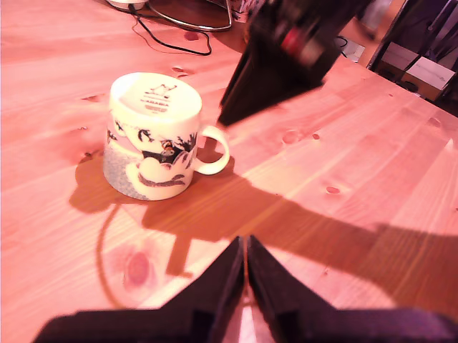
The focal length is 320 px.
A gripper closing on the cup needs an opening of about ten centimetres.
